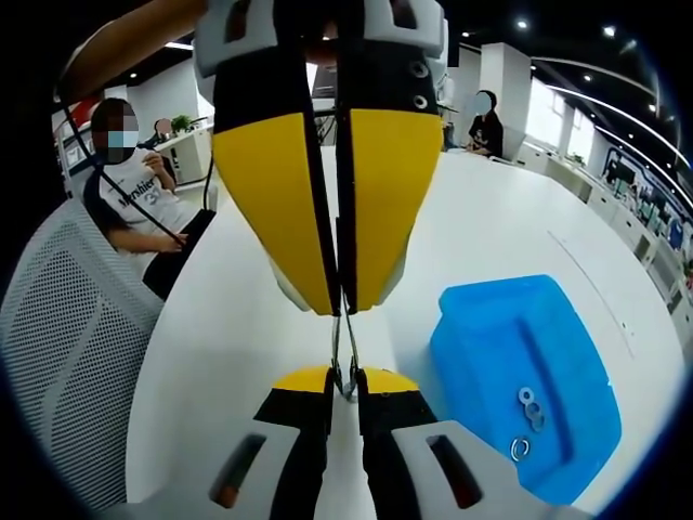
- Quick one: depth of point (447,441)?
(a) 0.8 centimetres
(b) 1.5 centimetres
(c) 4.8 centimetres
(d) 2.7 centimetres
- c
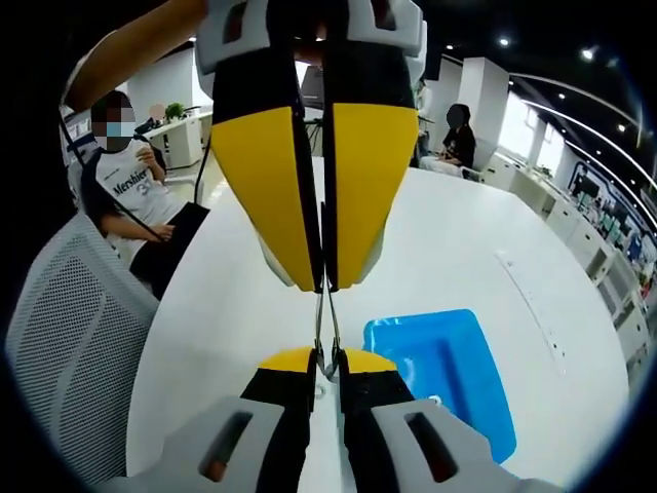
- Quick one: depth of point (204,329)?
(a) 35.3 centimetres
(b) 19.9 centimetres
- b
